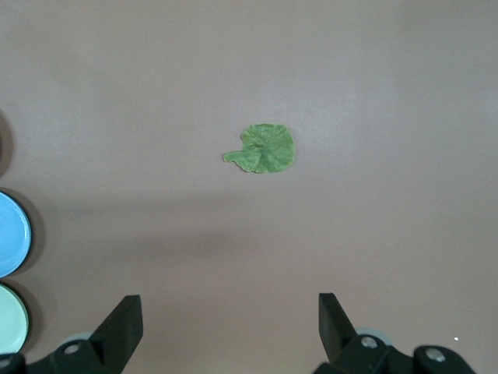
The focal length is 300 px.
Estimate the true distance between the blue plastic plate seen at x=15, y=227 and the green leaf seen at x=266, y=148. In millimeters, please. approx. 561 millimeters
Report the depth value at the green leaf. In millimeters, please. approx. 626 millimeters
